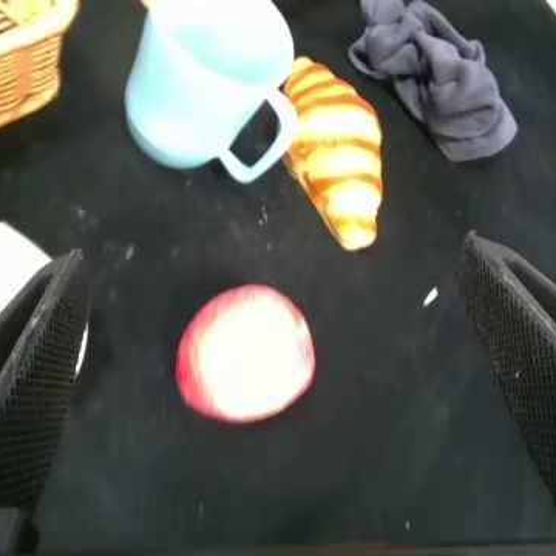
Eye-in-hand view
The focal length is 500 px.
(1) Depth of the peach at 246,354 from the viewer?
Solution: roughly 9.2 in
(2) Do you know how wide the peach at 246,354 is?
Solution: roughly 2.9 in
